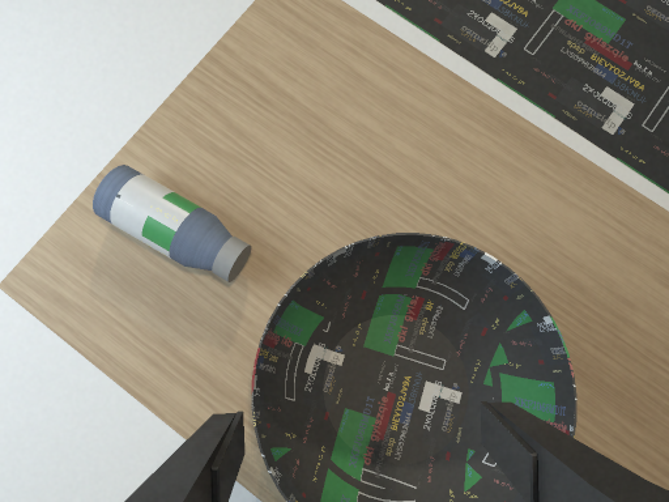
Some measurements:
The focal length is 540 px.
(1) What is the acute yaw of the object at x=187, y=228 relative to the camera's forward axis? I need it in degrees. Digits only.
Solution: 63
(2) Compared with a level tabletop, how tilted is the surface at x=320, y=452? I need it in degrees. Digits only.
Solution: 48
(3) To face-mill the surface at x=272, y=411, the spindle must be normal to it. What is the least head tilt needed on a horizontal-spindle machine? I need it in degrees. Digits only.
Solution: 19
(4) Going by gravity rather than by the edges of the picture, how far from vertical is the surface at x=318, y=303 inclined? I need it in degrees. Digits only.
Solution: 30
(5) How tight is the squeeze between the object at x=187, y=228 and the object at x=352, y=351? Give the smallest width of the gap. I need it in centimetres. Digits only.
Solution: 5.4
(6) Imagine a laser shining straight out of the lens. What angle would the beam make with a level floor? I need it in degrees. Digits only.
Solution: 77
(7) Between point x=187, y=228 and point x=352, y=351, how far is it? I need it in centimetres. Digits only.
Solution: 14.3
